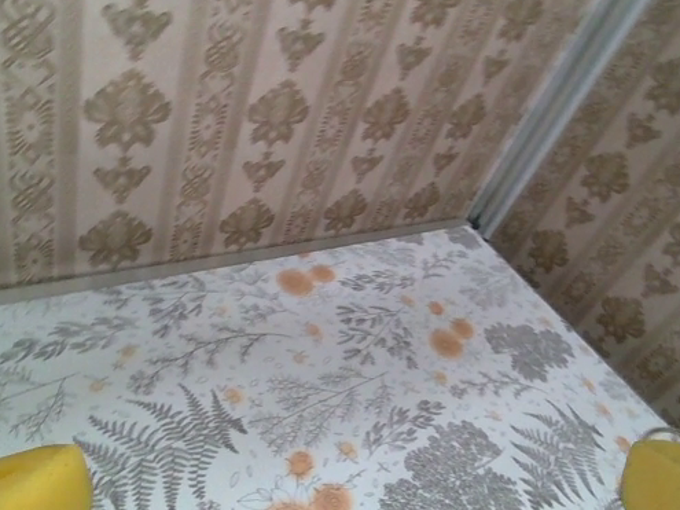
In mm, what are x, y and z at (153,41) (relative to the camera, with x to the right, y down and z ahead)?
(-141, -160, 408)

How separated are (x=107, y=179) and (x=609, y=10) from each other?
0.62 meters

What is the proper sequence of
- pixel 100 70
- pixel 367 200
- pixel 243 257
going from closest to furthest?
pixel 100 70 < pixel 243 257 < pixel 367 200

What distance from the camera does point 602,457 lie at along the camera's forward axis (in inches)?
21.56

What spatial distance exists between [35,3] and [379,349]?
16.13 inches

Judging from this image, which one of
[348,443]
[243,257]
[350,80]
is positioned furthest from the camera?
[243,257]

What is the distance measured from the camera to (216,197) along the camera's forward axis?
1.797 ft

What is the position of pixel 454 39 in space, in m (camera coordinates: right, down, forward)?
(0.123, -0.232, 0.580)

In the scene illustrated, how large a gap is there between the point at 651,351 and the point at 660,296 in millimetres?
76

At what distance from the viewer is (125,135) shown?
1.467ft

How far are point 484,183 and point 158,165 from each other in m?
0.52

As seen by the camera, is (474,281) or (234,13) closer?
(234,13)

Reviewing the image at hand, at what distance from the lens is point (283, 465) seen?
16.65 inches

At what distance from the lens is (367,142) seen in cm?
61.8

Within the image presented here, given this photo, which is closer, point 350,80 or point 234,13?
point 234,13

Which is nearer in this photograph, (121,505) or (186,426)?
(121,505)

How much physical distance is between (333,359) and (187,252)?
197 millimetres

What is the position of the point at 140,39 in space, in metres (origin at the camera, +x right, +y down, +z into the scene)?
(-0.148, -0.160, 0.401)

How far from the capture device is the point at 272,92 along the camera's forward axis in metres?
0.50

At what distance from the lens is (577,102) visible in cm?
73.1

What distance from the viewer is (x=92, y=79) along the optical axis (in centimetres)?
40.2

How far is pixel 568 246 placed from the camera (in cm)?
77.4

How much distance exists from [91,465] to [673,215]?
0.69 metres
